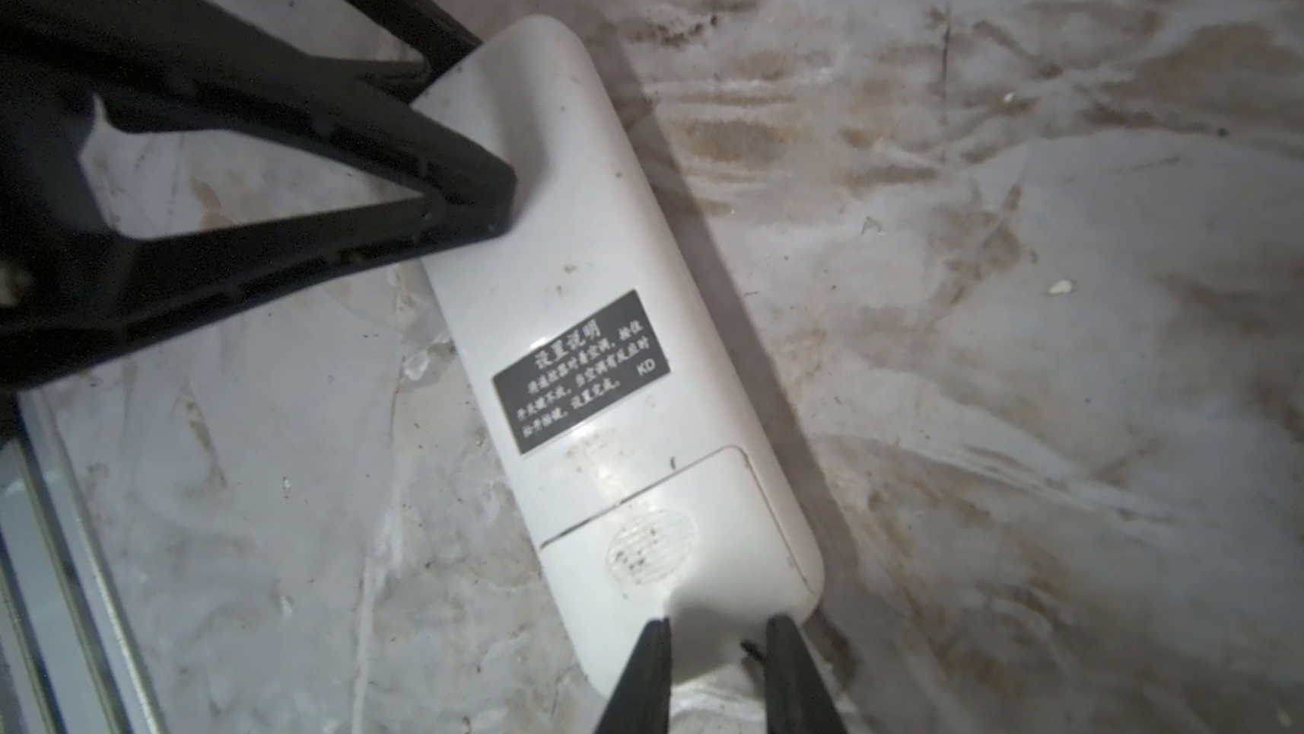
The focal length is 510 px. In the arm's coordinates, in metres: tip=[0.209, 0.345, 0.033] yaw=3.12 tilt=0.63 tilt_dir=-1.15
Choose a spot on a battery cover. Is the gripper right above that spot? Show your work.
Battery cover: at (672, 526)
Where the gripper would land: (712, 646)
Error right in the picture ≈ -0.007 m
Error up in the picture ≈ 0.020 m
Picture right, in the arm's axes = (cos(yaw), sin(yaw)) = (cos(3.12), sin(3.12)) = (-1.000, 0.022)
Picture up, in the arm's axes = (-sin(yaw), cos(yaw)) = (-0.022, -1.000)
Move = error right × picture right + error up × picture up = -0.007 × (-1.000, 0.022) + 0.020 × (-0.022, -1.000) = (0.007, -0.020) m
Goal = tip + move = (0.209, 0.345) + (0.007, -0.020) = (0.216, 0.325) m
Distance to move = √(0.007² + (-0.020)²) = 0.021 m
Lined up (within 0.02 m)? 0.021 ≥ 0.02, so no
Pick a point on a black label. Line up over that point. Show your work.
Black label: at (580, 371)
Where the gripper would land: (712, 646)
Error right in the picture ≈ -0.027 m
Error up in the picture ≈ 0.047 m
Picture right, in the arm's axes = (cos(yaw), sin(yaw)) = (cos(3.12), sin(3.12)) = (-1.000, 0.022)
Picture up, in the arm's axes = (-sin(yaw), cos(yaw)) = (-0.022, -1.000)
Move = error right × picture right + error up × picture up = -0.027 × (-1.000, 0.022) + 0.047 × (-0.022, -1.000) = (0.026, -0.048) m
Goal = tip + move = (0.209, 0.345) + (0.026, -0.048) = (0.235, 0.297) m
Distance to move = √(0.026² + (-0.048)²) = 0.055 m
Lined up before moving (within 0.02 m)? 0.055 ≥ 0.02, so no
